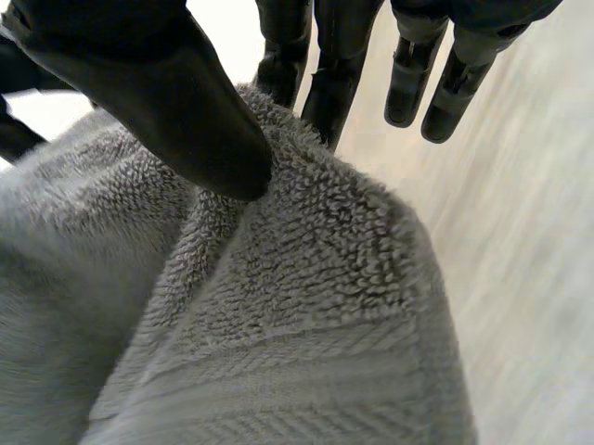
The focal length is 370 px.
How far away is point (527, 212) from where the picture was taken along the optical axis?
51.6cm

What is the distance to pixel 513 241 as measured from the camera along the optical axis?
51.7 centimetres

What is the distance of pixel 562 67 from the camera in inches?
21.12

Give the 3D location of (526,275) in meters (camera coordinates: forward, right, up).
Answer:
(0.497, 0.319, -0.077)

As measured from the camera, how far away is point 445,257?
564mm

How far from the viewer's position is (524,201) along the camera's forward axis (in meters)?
0.521

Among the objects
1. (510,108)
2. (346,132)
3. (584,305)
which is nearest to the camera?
(584,305)

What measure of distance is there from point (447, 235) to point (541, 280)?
0.448ft

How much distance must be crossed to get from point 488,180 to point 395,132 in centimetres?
18.7

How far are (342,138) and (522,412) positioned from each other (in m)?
0.527

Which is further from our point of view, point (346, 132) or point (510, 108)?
point (346, 132)

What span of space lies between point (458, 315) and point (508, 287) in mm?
78

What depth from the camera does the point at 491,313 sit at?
509 mm

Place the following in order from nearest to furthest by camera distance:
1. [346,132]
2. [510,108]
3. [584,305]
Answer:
1. [584,305]
2. [510,108]
3. [346,132]

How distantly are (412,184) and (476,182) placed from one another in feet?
0.330

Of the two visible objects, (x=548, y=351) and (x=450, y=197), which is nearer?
(x=548, y=351)

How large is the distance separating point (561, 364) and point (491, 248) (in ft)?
0.545

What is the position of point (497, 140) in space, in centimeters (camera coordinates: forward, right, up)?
(56.4, 31.7, 12.3)

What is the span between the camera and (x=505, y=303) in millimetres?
503

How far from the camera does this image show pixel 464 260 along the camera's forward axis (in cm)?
54.7

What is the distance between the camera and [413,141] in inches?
25.39

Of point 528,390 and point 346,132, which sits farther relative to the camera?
point 346,132

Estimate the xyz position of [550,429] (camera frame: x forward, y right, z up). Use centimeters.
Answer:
(44.3, 31.4, -25.7)
